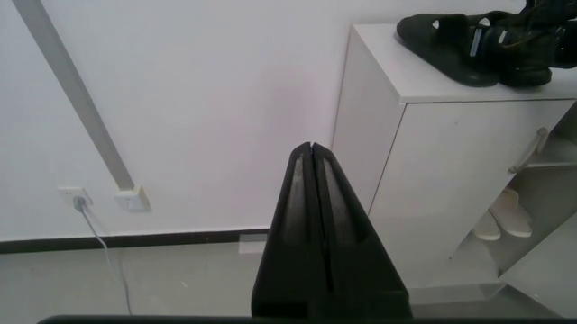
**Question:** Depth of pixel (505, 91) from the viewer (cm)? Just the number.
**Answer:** 41.0

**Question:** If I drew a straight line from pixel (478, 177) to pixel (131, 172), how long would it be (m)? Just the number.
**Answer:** 0.856

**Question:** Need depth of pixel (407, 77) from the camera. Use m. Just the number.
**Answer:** 0.431

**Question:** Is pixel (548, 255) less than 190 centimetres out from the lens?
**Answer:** Yes

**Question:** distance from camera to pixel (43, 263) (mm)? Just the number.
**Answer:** 1060

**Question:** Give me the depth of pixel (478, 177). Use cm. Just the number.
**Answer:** 52.5

